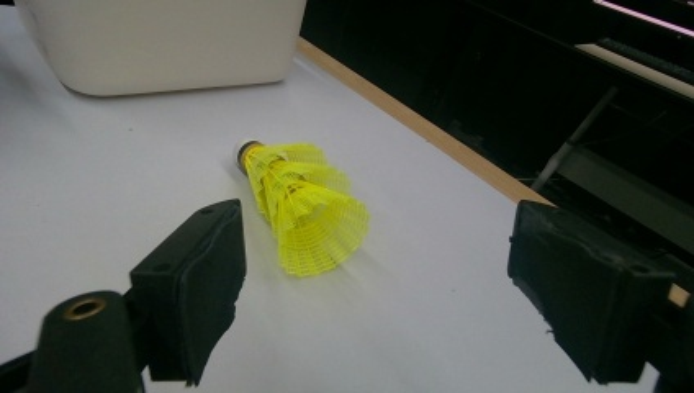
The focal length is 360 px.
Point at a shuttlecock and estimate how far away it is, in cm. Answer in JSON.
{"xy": [303, 210], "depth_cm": 22.0}
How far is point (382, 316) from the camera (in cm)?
23.2
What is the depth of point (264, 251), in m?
0.245
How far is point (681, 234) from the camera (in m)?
1.345
